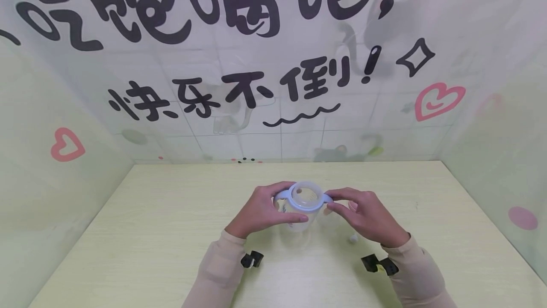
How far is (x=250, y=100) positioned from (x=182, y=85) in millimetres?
151

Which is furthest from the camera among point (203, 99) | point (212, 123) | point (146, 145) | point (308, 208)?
point (146, 145)

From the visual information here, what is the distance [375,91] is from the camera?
489 mm

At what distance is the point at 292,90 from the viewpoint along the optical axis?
469 millimetres

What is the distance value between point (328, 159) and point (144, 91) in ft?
1.755

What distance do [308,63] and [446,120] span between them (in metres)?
0.428

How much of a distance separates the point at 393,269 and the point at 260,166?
1.447ft

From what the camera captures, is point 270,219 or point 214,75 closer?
point 270,219

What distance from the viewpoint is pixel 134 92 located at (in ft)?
1.510

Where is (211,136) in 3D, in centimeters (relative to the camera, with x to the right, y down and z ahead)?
(-19.6, -5.0, 57.6)

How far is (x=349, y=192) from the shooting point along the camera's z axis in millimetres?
358

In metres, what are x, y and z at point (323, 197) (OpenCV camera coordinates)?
(0.079, 0.092, 0.380)

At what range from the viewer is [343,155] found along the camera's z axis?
65.2 cm

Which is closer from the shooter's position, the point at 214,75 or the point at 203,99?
the point at 214,75

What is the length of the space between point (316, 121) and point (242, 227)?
0.346 m

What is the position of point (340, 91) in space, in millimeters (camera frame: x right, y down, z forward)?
(141, -161, 488)

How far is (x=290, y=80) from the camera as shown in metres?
0.451

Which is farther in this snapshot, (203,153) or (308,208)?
(203,153)

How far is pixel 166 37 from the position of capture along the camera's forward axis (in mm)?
377

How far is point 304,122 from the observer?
549mm

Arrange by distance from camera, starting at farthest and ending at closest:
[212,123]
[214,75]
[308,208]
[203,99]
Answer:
[212,123] > [203,99] > [214,75] > [308,208]

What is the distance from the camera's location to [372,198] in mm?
335

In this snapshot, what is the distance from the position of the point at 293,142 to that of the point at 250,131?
13.3cm
